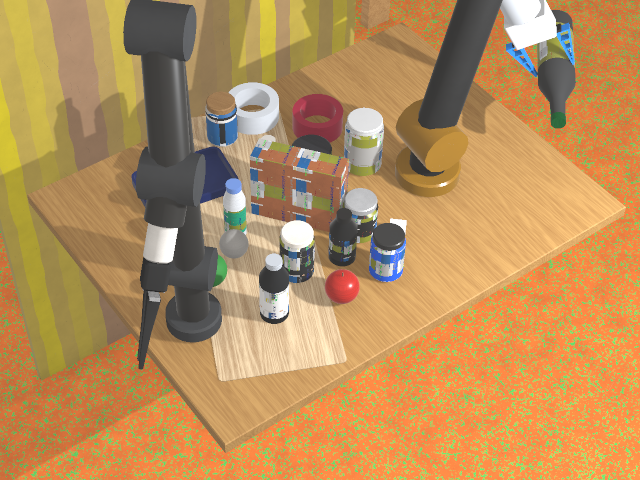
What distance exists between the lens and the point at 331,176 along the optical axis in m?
2.343

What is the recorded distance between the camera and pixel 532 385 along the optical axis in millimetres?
3276

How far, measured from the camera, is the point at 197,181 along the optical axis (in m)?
1.809

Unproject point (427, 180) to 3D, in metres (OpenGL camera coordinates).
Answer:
(0.218, 0.121, -2.516)

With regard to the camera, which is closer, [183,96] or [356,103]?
[183,96]

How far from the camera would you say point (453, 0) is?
437.0 cm

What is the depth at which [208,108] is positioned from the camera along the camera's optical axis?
8.359 feet

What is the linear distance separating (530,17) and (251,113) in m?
0.615

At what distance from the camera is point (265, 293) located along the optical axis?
2245 millimetres

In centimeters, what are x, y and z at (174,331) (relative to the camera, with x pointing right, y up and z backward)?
(-26.6, -16.7, -226.2)

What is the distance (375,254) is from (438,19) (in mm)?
2143

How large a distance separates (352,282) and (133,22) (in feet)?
2.531

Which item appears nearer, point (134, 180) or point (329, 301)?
point (329, 301)

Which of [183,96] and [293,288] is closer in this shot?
[183,96]

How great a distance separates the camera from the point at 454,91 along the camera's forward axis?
237.3 centimetres

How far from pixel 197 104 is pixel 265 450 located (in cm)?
88.6

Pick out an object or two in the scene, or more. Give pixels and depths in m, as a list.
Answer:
- jar (364, 141): 2.488 m
- bottle (556, 71): 2.501 m

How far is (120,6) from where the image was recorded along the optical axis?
102.64 inches
